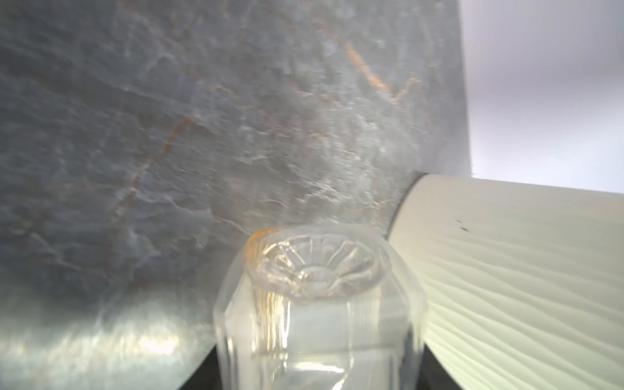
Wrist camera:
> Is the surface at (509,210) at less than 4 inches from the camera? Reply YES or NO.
NO
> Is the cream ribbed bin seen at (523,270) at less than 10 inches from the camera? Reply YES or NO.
YES
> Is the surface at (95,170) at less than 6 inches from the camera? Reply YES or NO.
YES
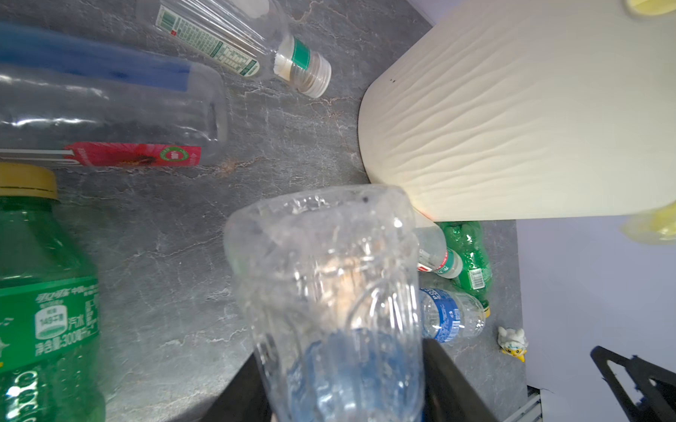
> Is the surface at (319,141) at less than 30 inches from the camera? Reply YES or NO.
YES
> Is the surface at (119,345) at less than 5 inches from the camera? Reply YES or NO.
NO
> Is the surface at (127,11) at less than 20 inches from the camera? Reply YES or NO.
YES
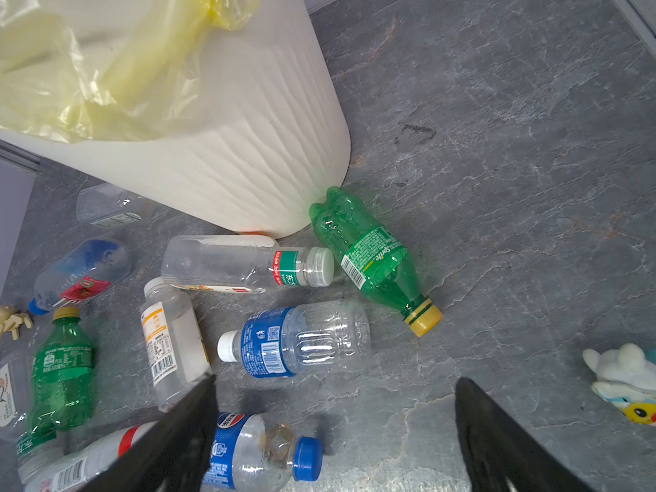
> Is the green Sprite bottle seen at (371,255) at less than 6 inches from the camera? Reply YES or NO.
NO
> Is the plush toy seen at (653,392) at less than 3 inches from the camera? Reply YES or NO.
NO
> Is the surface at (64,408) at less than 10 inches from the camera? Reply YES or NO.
NO
